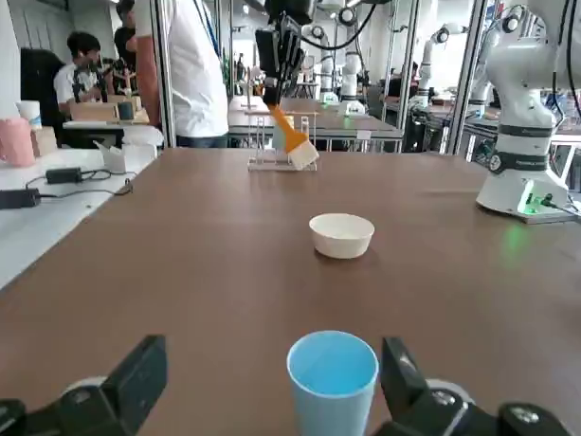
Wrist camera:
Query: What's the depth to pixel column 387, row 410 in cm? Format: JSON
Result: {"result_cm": 35.7}
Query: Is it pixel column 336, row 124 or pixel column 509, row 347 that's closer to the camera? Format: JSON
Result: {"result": "pixel column 509, row 347"}
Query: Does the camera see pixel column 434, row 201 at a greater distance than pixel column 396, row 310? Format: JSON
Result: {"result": true}
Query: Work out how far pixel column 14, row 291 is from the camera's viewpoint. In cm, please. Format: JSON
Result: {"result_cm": 53.0}
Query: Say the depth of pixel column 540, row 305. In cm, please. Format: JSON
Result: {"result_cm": 53.1}
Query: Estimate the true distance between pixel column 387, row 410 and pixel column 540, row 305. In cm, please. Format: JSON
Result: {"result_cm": 33.0}
